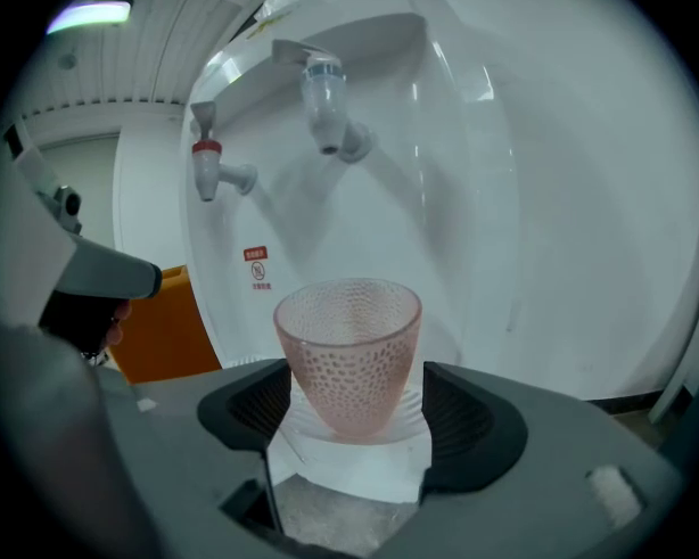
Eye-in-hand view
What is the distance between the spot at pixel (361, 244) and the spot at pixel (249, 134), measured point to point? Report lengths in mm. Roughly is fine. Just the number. 162
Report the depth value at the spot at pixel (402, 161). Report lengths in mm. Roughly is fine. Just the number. 101
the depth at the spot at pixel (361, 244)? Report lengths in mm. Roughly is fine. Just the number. 126
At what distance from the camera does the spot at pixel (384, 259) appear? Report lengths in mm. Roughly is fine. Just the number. 124
